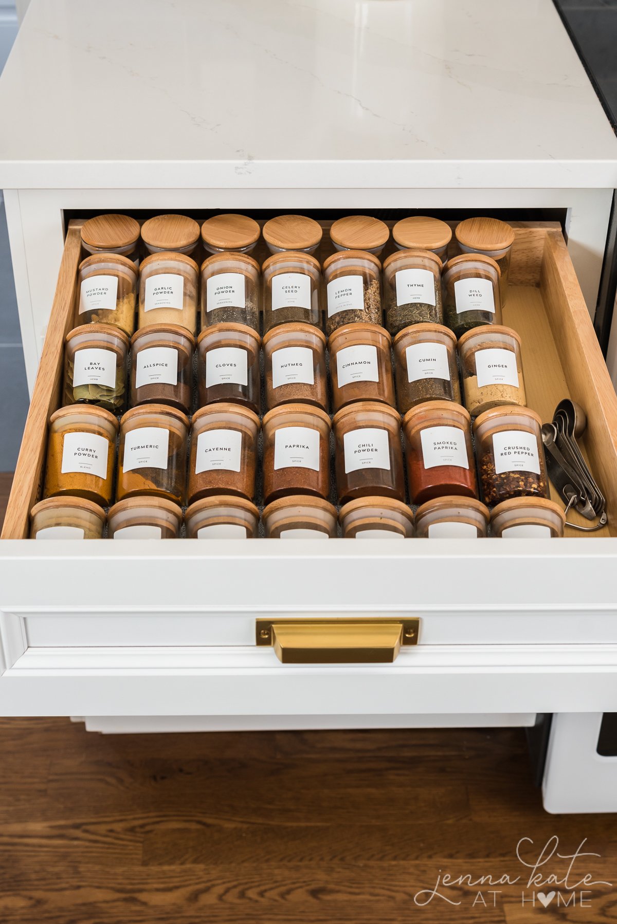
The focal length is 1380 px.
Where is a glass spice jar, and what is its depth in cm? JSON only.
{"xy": [438, 451], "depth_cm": 119.8}
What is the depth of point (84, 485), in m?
1.182
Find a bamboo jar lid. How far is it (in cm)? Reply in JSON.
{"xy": [110, 232], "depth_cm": 134.6}
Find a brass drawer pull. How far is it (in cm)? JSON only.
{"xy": [337, 640], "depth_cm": 110.3}
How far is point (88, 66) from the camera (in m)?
1.426
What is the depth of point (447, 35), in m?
1.500
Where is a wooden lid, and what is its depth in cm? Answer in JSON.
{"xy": [69, 503], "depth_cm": 114.1}
